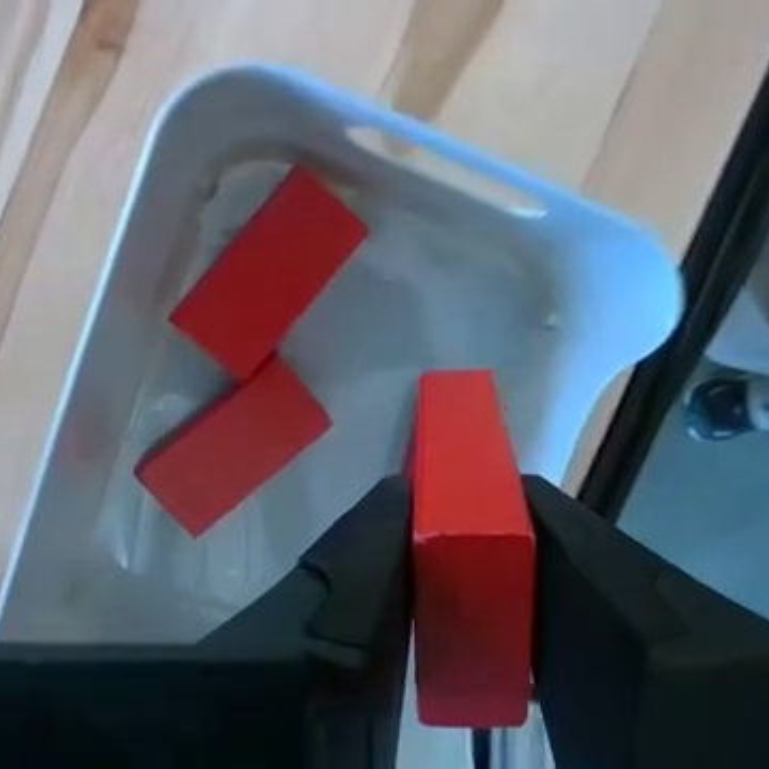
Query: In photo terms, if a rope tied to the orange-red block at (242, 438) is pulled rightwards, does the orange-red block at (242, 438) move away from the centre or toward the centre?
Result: Toward the centre.
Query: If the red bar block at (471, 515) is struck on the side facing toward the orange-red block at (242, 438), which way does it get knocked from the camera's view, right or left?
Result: Right.
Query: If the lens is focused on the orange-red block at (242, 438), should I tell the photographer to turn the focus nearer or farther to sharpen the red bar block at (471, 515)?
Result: Nearer.
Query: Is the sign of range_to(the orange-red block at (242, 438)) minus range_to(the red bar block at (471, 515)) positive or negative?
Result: Positive.
